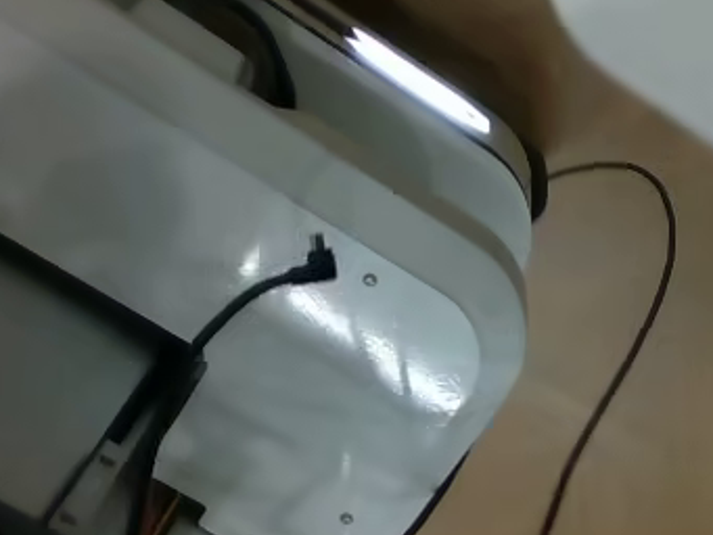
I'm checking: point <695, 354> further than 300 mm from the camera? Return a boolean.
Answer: true
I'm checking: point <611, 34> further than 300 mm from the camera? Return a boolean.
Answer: true
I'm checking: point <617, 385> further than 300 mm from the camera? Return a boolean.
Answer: true
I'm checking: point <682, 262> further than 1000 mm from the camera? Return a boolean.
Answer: false
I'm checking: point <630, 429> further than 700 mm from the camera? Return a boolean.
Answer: false
